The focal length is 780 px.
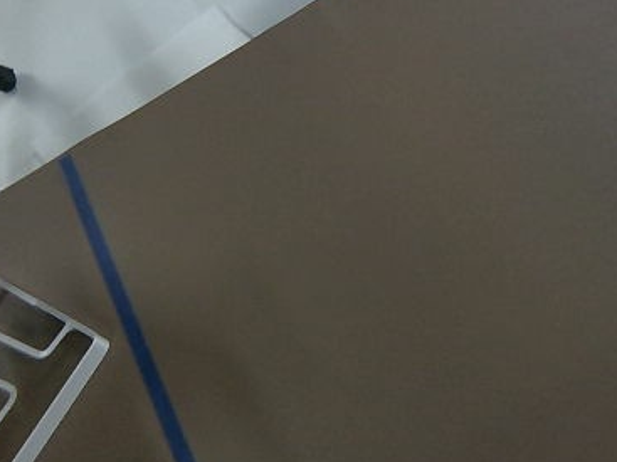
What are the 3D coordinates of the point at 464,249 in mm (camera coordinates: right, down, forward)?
(85, 10, 419)

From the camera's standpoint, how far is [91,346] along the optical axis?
1.499 ft

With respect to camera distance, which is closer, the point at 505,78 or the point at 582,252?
the point at 582,252

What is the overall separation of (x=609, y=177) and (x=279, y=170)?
19.4 centimetres

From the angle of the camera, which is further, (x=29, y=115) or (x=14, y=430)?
(x=29, y=115)

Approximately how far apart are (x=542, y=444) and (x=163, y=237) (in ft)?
0.836

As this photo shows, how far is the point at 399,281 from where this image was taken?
16.63 inches

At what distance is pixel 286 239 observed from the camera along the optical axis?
0.459 meters

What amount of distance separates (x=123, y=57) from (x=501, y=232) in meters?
0.448

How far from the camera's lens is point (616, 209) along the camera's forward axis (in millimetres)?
401

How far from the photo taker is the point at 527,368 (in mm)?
378

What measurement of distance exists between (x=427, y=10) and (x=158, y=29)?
1.043 feet

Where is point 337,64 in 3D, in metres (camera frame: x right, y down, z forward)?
(0.019, -0.108, 0.509)

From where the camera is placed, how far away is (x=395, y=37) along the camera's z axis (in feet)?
1.653

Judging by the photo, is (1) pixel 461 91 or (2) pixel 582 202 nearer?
(2) pixel 582 202

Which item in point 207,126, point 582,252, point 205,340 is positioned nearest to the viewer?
point 582,252

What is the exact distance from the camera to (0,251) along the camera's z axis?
0.526 metres

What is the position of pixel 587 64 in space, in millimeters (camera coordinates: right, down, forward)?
(163, -97, 448)

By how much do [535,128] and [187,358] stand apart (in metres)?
0.236

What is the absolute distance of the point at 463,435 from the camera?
1.224 ft

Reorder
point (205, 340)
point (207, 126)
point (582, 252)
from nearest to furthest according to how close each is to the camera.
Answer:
1. point (582, 252)
2. point (205, 340)
3. point (207, 126)

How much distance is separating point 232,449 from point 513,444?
14.4 centimetres

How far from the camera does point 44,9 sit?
0.808 meters
